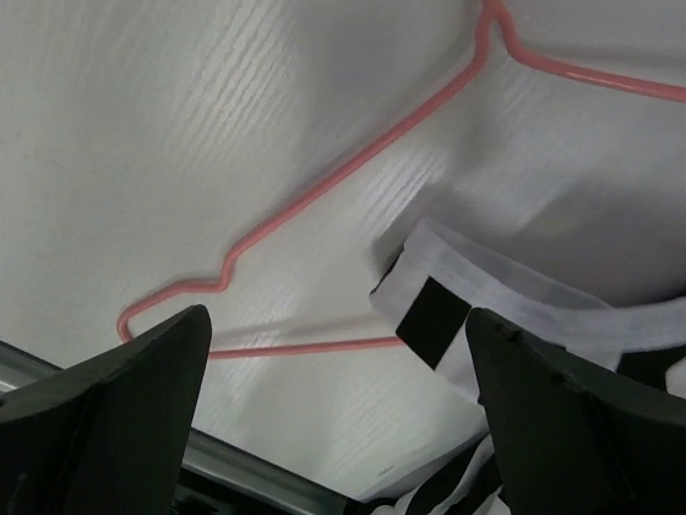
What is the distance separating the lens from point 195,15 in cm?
15.4

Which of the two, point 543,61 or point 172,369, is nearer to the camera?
point 172,369

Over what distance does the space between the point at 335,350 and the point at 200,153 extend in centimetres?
11.3

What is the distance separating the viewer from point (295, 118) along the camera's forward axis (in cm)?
17.1

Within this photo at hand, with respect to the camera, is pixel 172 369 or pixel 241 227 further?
pixel 241 227

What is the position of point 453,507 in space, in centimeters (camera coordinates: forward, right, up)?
(27.5, 6.4, -14.5)

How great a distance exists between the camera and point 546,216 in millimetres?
184

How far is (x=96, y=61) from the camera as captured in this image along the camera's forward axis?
0.544 ft

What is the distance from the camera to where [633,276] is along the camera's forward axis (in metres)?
0.196

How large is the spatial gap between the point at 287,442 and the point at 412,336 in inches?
5.99

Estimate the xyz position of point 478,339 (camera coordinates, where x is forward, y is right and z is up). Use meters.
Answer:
(0.133, 0.038, -0.023)

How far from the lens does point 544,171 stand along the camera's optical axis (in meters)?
0.173

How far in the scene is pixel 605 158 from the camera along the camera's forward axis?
0.168m

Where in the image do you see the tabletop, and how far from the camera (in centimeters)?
(139, 103), 17.3 centimeters

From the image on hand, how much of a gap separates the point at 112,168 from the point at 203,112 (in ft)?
0.158

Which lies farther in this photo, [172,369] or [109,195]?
[109,195]

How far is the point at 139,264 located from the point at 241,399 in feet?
0.324

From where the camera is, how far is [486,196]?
7.15 inches

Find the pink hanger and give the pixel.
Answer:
[359,157]
